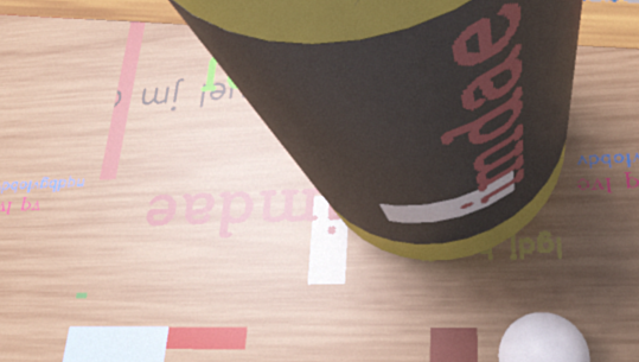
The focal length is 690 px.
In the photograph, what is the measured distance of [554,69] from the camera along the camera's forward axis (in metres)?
0.11

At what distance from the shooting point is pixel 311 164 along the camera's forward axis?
135mm

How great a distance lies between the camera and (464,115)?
0.11 metres

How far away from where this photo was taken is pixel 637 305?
0.16 m

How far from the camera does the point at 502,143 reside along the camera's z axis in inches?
4.79

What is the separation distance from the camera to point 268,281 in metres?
0.19

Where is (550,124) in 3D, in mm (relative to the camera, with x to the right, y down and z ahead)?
(46, -11, 133)

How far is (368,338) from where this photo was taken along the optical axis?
0.17 m

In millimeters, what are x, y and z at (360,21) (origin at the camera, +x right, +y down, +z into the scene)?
(5, -19, 81)

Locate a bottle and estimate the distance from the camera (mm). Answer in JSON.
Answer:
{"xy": [388, 42], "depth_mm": 85}

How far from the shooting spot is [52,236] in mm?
213
